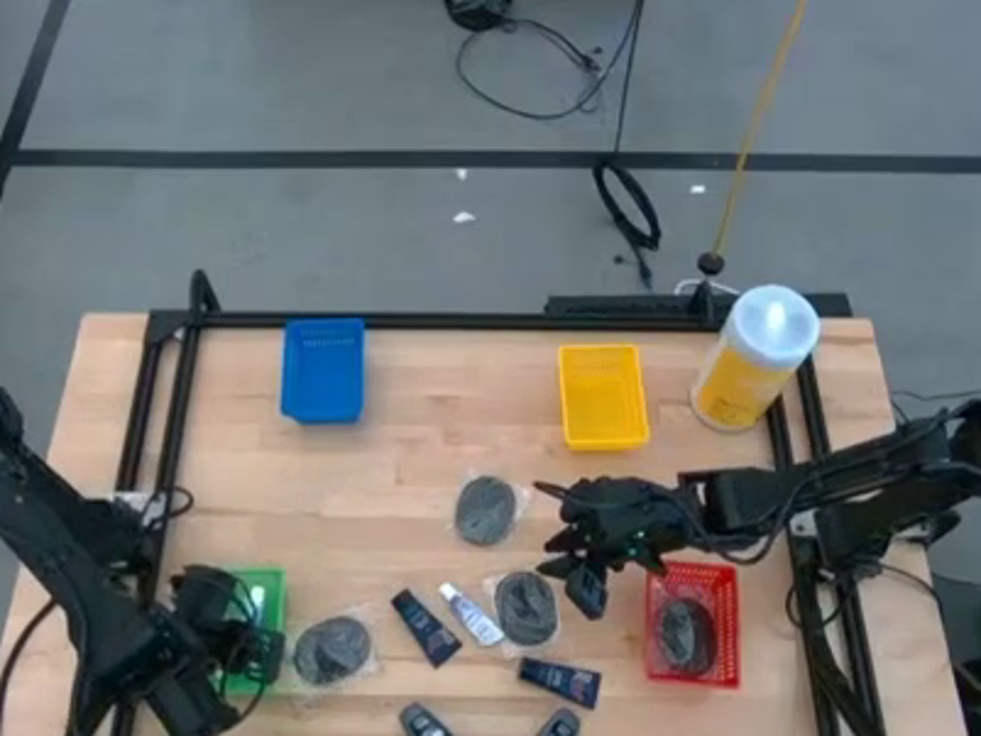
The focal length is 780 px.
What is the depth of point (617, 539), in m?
0.85
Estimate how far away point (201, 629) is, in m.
0.81
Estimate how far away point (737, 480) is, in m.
0.79
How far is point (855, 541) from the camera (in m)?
0.89
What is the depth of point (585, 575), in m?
0.83
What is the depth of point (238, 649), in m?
0.85
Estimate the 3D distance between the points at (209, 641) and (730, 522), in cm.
55.5
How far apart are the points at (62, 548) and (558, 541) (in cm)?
53.4
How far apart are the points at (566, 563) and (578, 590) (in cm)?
4.8
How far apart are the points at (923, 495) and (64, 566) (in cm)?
82.3
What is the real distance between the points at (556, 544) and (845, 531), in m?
0.33
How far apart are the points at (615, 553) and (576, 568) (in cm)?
5.3
